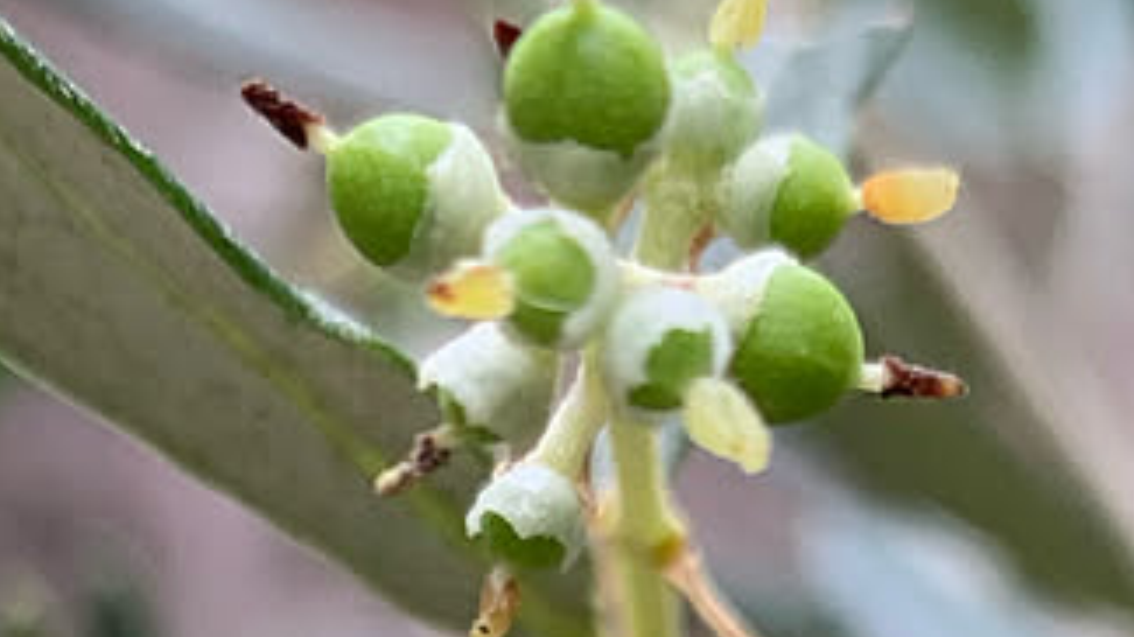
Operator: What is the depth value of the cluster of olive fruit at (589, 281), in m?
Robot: 0.109 meters
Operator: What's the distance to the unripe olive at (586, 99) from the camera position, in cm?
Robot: 11.1 centimeters
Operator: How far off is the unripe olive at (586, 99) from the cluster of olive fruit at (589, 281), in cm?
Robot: 0.6 centimeters
